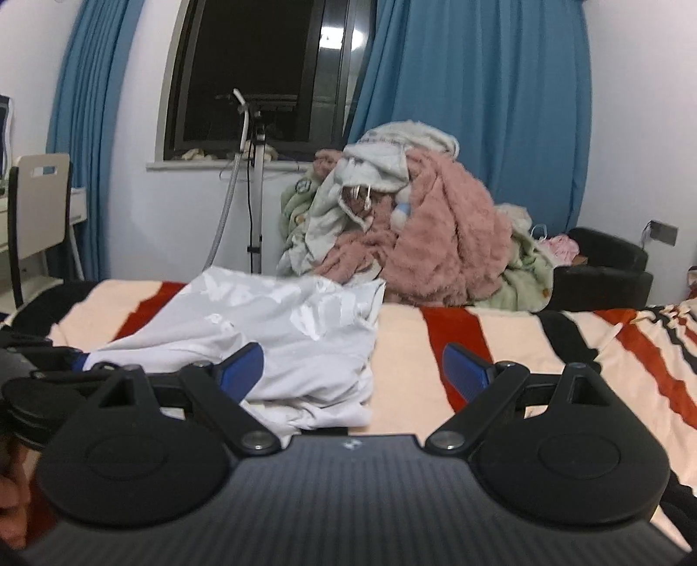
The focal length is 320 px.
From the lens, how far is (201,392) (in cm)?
7.2

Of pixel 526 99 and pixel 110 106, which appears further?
pixel 526 99

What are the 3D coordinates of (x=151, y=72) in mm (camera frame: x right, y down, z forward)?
(-1062, -1039, 1208)

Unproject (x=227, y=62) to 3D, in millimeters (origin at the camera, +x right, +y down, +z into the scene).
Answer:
(-667, -1098, 1350)

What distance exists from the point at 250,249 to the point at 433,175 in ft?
2.415

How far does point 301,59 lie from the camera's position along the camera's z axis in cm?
141.8

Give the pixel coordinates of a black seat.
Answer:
[605,265]

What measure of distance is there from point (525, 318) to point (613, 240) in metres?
1.335

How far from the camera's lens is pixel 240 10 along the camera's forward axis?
1246 millimetres

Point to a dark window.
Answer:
(261, 73)

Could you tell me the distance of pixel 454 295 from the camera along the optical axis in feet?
3.300

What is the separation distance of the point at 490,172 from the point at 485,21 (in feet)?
2.910

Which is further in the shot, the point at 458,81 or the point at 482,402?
the point at 458,81

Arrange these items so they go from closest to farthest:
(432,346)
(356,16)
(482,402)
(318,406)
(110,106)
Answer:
(482,402) → (318,406) → (432,346) → (110,106) → (356,16)

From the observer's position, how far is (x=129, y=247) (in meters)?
1.440

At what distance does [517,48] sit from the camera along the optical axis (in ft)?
4.319

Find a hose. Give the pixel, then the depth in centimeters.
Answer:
(230,193), 118.1 centimeters

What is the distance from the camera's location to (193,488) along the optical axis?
4.0cm

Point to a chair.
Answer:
(37, 209)

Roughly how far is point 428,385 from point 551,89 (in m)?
1.899

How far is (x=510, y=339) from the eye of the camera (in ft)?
1.455
